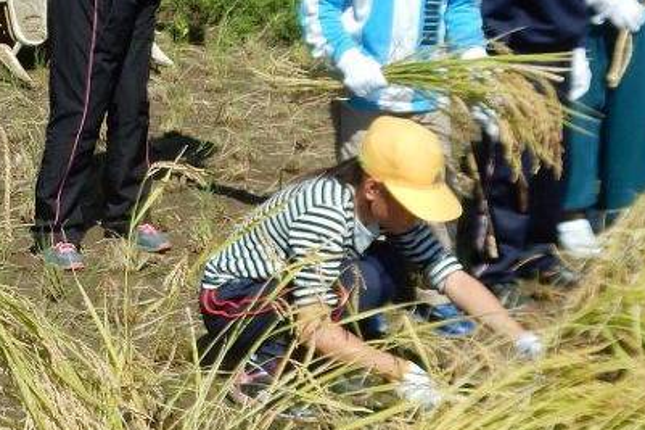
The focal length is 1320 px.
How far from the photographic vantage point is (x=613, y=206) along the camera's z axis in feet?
14.4

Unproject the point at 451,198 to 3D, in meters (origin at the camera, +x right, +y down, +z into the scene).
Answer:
(0.29, -0.04, 3.00)

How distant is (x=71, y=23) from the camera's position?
162 inches

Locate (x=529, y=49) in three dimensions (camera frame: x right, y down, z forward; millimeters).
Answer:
(608, -487, 3949)

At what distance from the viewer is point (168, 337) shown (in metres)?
3.47

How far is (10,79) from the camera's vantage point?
603cm

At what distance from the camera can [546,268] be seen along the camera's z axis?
13.7ft

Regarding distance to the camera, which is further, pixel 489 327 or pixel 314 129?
pixel 314 129

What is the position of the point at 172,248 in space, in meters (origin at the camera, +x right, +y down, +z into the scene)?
(-0.50, 0.11, 4.40)

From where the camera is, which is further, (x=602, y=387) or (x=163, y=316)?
(x=163, y=316)

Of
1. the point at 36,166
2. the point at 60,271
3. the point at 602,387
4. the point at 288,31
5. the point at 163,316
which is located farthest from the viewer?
the point at 288,31

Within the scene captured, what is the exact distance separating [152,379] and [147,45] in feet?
5.82

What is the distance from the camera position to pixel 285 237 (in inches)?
127

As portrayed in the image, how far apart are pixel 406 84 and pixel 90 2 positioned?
117cm

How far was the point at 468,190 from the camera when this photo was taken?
13.8 feet

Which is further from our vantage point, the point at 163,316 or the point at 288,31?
the point at 288,31

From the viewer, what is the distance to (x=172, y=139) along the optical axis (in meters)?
5.42

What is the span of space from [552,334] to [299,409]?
22.9 inches

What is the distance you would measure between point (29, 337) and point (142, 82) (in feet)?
5.44

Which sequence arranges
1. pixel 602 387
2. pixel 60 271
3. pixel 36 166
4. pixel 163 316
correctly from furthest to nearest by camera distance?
pixel 36 166 > pixel 60 271 > pixel 163 316 > pixel 602 387

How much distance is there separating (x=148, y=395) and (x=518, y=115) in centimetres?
130

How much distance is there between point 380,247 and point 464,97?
47cm

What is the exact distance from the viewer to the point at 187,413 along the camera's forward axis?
2.67 m
